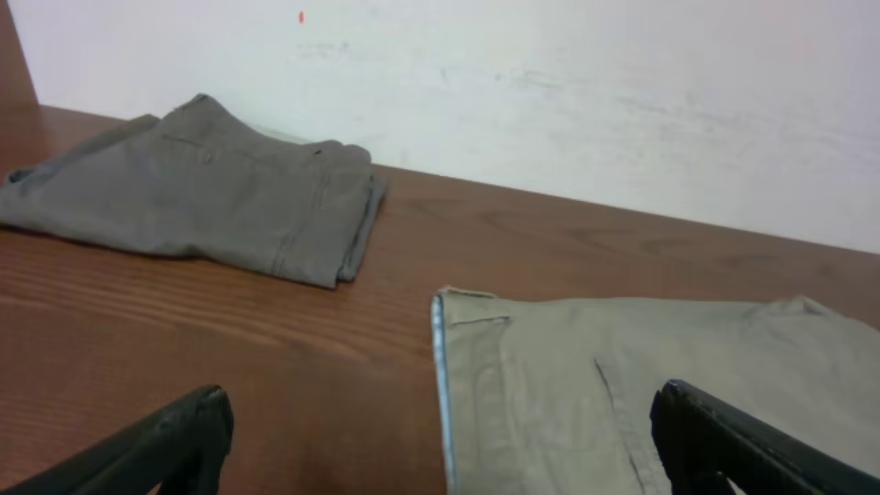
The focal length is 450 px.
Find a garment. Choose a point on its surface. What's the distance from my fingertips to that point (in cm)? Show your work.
Where the fingertips would meet: pixel (439, 406), depth ≈ 9.5 cm
Garment: pixel (179, 186), depth ≈ 42.1 cm
Forward = object depth - fingertip depth = 42.1 - 9.5 = 32.6 cm
Right of the fingertips ≈ -25.0 cm
Down from the fingertips ≈ -9.3 cm
Straight-line distance = √(forward² + right² + down²) = √(32.6² + (-25.0)² + (-9.3)²) = 42.1 cm
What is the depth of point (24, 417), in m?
0.245
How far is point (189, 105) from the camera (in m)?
0.530
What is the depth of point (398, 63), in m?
0.539
